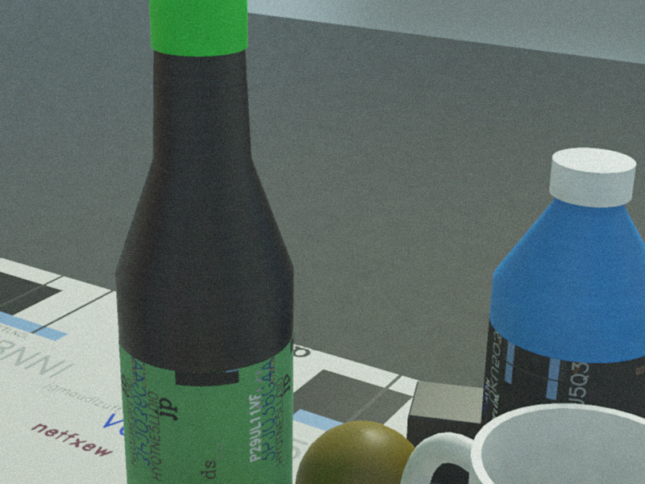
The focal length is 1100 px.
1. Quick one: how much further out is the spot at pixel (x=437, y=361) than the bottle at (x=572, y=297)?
182.0 cm.
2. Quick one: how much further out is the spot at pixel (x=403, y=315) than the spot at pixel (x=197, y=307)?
207.1 cm.
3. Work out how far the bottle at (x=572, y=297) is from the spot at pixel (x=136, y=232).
15.7 cm.
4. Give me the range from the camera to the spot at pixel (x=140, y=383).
36.3 cm.
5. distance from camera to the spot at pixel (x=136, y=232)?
35.5 cm.
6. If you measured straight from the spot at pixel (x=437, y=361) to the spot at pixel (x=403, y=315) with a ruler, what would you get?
22.1 cm.
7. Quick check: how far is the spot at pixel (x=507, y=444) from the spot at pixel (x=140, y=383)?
12.1 cm.
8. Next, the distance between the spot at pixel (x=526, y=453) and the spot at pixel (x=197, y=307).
11.9 cm.
